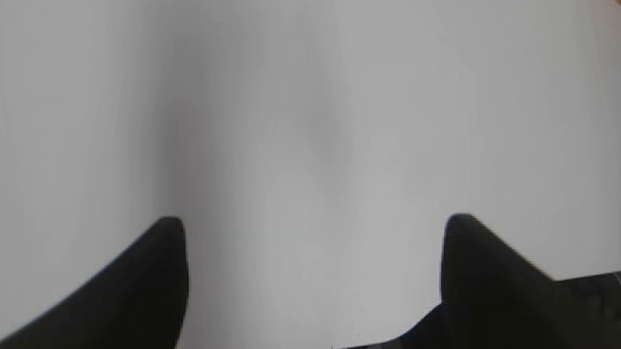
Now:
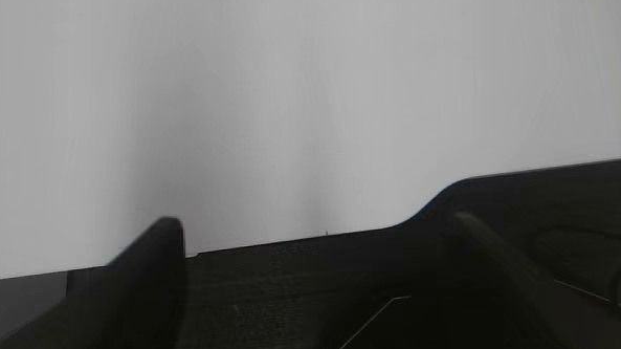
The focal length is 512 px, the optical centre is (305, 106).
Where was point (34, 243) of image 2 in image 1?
out of view
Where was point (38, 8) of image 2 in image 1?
[40, 187]
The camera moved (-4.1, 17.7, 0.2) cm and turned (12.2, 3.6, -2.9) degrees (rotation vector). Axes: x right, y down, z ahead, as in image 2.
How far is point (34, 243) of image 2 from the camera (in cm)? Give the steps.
Same point in image 1: out of view, so can't triangulate
Depth ≈ 28.6 cm
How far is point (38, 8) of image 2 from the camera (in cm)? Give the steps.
Same point in image 1: (40, 187)
Lens distortion: small
Without the rotation = (40, 187) rotated by (-12.2, -3.6, 2.9) degrees = (-26, 294)
Parallax in y = 294 − 8 = 286 px
Pixels from centre = 294 − 106 = 188 px
Depth = (focal length × move down − pixels from centre × move ahead) ÷ parallax = (512 × 17.7 − 188 × 0.2) ÷ 286 = (9062.4 − 37.6) ÷ 286 = 9024.8 ÷ 286 = 31.6 cm
